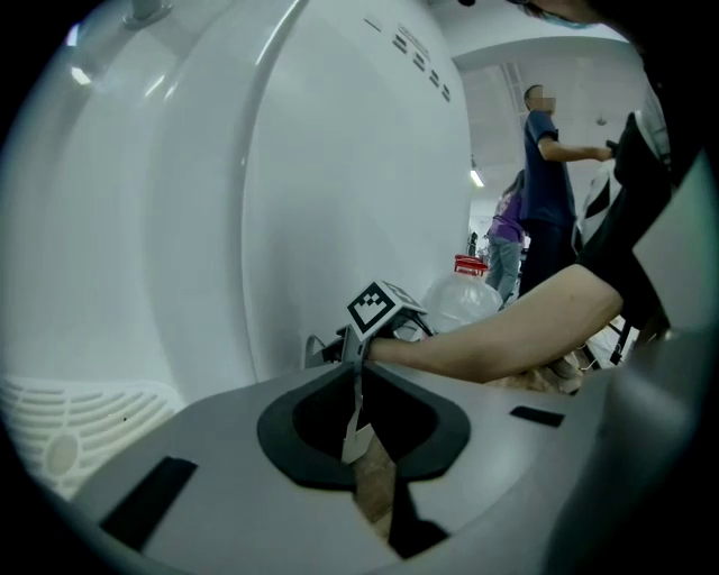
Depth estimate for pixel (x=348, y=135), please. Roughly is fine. Roughly 32 cm from the viewpoint.
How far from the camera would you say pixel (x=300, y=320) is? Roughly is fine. Maybe 35 cm.
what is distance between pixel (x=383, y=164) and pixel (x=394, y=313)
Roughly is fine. The distance is about 42 cm.
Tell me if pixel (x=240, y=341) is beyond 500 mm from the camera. No
